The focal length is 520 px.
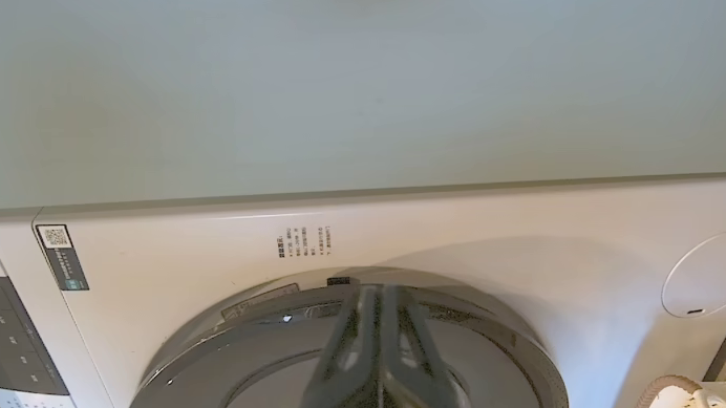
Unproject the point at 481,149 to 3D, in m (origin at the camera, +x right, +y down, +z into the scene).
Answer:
(0.095, -0.043, 0.413)

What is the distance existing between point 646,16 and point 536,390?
0.357 metres

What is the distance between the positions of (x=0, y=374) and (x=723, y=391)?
67.4 centimetres

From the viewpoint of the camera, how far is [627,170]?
0.436 metres

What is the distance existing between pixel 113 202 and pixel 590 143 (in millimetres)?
383

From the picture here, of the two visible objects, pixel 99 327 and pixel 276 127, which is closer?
pixel 276 127

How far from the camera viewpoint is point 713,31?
38.7 cm

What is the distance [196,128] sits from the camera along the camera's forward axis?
38.1 centimetres

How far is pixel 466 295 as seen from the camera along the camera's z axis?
1.573ft

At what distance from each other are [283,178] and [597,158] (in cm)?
26.1

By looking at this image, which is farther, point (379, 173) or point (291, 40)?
point (379, 173)

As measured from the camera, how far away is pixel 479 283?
478 millimetres

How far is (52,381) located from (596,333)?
54.3cm

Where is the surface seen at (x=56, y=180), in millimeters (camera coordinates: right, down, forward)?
(-222, -16, 381)

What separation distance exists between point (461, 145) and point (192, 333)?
28.3 cm

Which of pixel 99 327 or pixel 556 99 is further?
pixel 99 327

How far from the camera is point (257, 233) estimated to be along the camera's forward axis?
16.77 inches

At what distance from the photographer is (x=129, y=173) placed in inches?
15.34

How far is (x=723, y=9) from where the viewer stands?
380mm

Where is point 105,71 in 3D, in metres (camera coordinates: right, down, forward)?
(-0.172, -0.088, 0.355)

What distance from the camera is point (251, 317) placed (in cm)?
42.3
